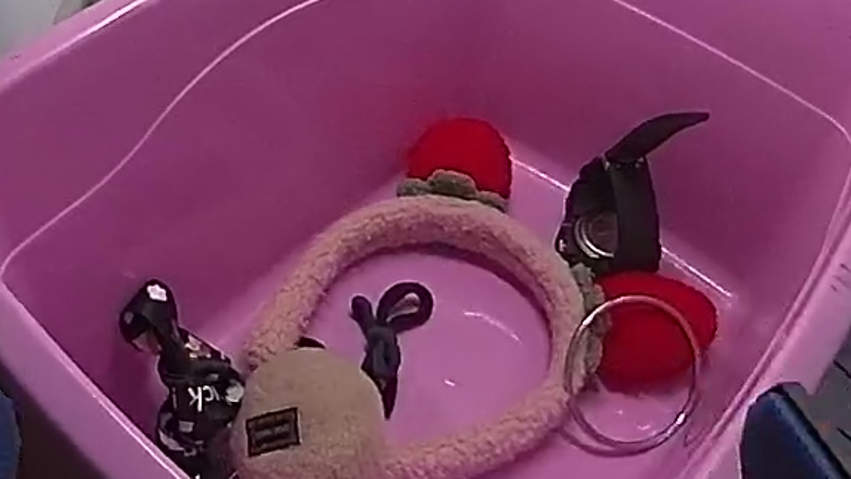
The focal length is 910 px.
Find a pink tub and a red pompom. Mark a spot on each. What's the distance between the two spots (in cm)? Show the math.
Pink tub: pixel (251, 94), depth ≈ 38.5 cm
Red pompom: pixel (466, 147), depth ≈ 49.7 cm
Difference in the image plane ≈ 10.5 cm
Depth difference = 49.7 − 38.5 = 11.2 cm
Total distance = √(difference in the image plane² + depth difference²) = √(10.5² + 11.2²) = 15.4 cm
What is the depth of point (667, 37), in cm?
44.2
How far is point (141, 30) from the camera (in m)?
0.32
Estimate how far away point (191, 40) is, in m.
0.34
